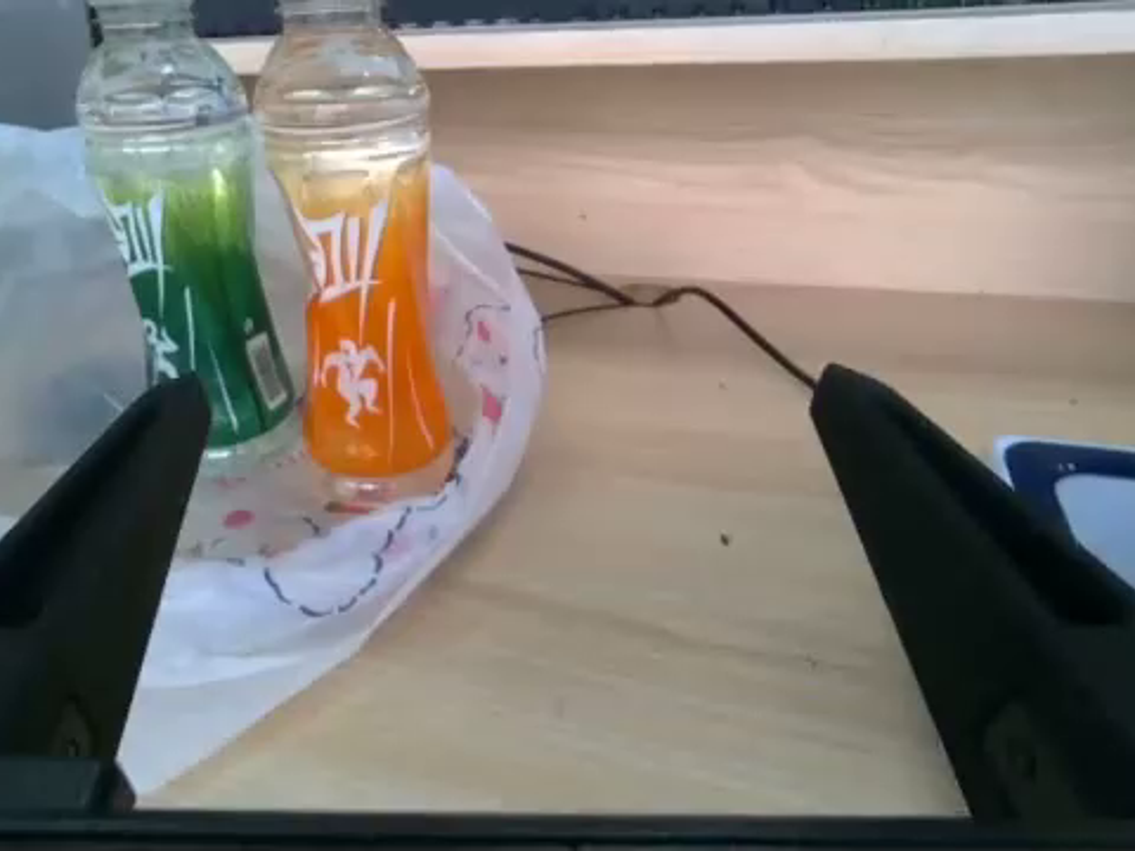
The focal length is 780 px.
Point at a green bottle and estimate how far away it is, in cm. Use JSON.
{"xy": [192, 261], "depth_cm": 33.0}
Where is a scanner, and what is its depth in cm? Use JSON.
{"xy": [1126, 511], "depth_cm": 23.8}
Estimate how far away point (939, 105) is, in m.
0.508
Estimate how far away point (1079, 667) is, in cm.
7.1
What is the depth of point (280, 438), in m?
0.392
